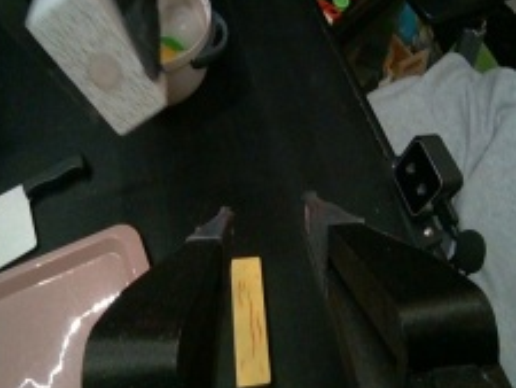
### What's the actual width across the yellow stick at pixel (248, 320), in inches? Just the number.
1.1

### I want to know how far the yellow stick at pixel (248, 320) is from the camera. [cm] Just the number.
28.3

